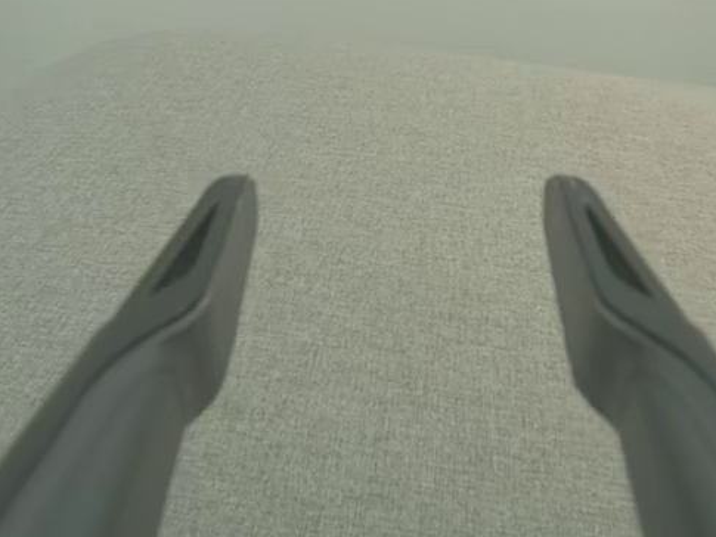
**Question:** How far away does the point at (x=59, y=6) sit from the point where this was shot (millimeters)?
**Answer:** 829 millimeters

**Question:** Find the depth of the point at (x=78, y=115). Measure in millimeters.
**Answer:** 400 millimeters

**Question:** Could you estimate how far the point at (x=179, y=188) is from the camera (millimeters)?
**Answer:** 338 millimeters

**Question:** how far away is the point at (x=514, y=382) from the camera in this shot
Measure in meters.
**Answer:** 0.259 meters

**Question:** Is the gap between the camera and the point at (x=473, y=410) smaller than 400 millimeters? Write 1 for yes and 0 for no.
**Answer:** 1

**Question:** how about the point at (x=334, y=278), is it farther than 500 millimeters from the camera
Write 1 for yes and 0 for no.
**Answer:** 0

